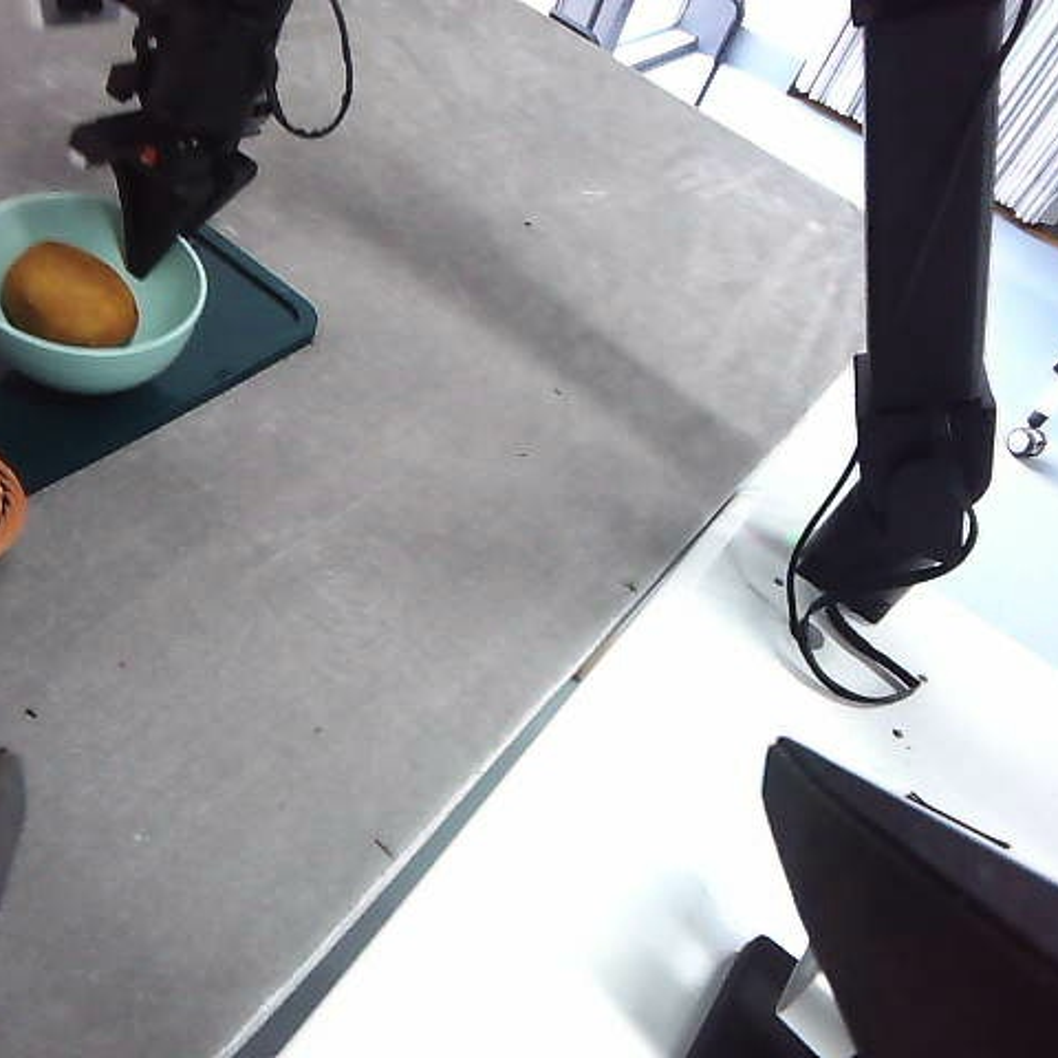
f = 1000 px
Could you tell me whether the orange-brown fruit would fit into a gap 100 millimetres wide?
(a) No (b) Yes
Answer: b
Find the depth of the desk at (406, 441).
(a) 595 millimetres (b) 274 millimetres
Answer: a
